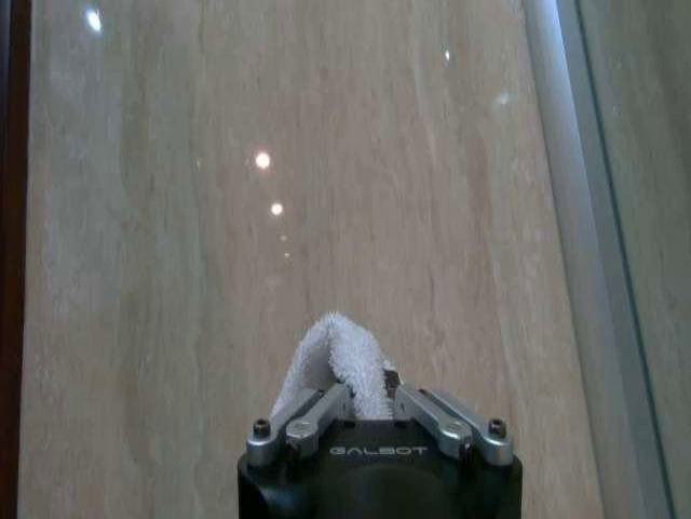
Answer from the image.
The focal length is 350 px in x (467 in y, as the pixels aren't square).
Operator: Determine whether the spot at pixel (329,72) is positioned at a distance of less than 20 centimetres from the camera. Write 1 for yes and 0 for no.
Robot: 0
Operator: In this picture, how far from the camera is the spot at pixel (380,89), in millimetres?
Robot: I'd say 368 millimetres.
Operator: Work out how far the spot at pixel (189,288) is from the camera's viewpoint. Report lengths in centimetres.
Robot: I'd estimate 31.5 centimetres.
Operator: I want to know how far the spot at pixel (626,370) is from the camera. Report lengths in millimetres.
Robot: I'd say 306 millimetres.
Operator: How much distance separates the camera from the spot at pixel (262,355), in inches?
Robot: It's about 12.4 inches away.
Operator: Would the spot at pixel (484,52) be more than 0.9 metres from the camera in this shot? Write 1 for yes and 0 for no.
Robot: 0
